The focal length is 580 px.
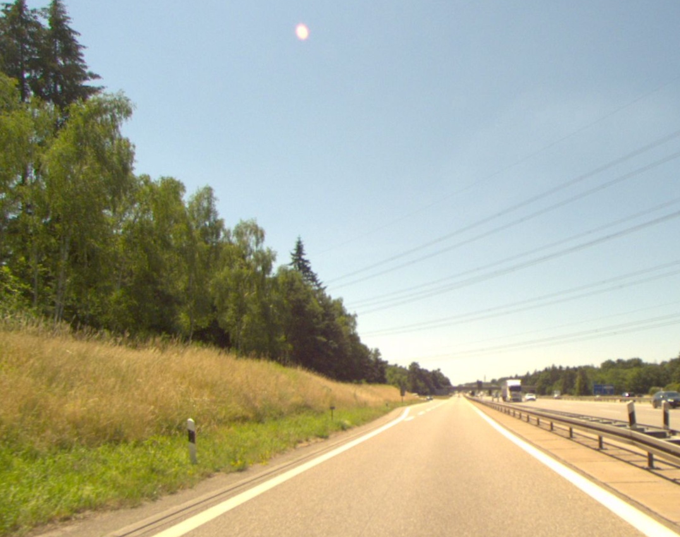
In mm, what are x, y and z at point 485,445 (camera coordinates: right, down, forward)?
(4595, 5453, 16992)

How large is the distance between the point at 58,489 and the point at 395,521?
4.66 metres

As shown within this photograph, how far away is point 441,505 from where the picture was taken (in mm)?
7973

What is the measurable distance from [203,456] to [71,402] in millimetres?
3094

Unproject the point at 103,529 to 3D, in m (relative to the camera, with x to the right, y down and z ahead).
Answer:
(-3.01, 3.36, 7.49)

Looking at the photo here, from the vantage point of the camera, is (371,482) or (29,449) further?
(371,482)

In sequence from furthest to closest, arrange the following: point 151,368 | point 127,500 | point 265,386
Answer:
point 265,386 > point 151,368 > point 127,500

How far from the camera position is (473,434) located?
21587 mm

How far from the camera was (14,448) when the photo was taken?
31.4 feet

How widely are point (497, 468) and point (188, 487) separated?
246 inches

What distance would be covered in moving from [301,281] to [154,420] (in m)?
60.6

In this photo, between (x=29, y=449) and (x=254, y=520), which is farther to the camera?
(x=29, y=449)

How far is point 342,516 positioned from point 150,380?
1076 centimetres

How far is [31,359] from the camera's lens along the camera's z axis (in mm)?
13461

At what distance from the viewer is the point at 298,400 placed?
993 inches

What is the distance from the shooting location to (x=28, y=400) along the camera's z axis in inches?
431

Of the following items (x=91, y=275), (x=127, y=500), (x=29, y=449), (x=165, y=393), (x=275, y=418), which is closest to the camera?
(x=127, y=500)

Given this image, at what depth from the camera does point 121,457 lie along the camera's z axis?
11233 mm

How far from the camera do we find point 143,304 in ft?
113

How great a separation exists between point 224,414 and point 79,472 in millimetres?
7917

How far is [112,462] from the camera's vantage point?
10.7 metres

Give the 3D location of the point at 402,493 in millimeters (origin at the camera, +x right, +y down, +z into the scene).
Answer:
(1038, 3733, 9101)

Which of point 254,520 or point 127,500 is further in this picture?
point 127,500
